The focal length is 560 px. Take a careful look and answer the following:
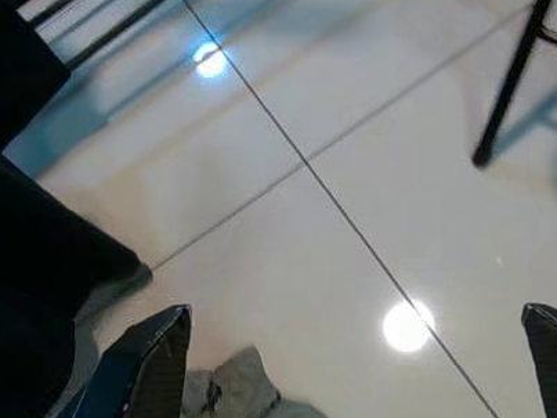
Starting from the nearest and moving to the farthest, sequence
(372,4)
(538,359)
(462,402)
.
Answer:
(538,359), (462,402), (372,4)

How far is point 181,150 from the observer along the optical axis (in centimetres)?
89.9

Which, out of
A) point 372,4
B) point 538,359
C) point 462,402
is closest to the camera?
point 538,359

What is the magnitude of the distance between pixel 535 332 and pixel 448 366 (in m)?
0.608

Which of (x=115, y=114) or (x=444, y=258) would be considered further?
(x=115, y=114)

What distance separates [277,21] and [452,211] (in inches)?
17.18

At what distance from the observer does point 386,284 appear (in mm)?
731

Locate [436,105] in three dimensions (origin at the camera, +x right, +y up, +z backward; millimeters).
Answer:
(228, 148, -810)

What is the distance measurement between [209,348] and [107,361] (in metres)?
0.701

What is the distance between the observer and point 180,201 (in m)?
0.866

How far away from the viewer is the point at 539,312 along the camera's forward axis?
10.5 cm

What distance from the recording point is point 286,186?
827 mm

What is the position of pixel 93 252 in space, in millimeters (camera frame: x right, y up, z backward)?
(-241, -58, -748)

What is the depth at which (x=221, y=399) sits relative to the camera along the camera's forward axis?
72.5 centimetres

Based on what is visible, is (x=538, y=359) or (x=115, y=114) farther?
(x=115, y=114)

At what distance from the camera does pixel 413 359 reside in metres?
0.683

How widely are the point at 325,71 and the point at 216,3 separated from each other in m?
0.251

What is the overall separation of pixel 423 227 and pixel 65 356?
51.7 centimetres

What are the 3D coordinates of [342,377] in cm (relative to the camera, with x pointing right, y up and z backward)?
(8.1, -21.3, -69.9)

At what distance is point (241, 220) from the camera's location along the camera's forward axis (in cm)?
82.7

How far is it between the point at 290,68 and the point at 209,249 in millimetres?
314

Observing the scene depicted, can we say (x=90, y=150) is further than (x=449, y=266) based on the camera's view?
Yes

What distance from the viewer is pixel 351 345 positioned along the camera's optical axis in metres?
0.712
